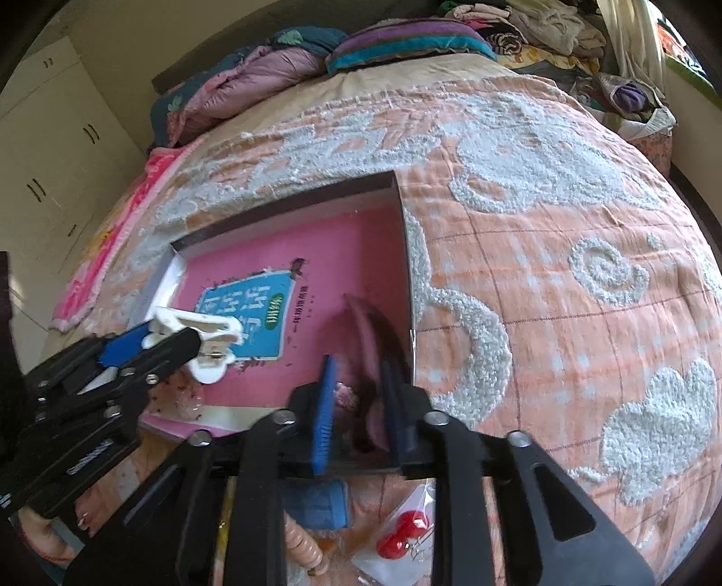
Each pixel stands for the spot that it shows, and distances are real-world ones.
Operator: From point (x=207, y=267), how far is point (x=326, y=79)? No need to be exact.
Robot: Around 95 centimetres.
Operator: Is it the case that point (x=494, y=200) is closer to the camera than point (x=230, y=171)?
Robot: yes
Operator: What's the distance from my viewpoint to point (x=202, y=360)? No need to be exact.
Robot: 15 centimetres or so.
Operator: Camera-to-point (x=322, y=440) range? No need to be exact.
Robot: It's about 7 centimetres away.
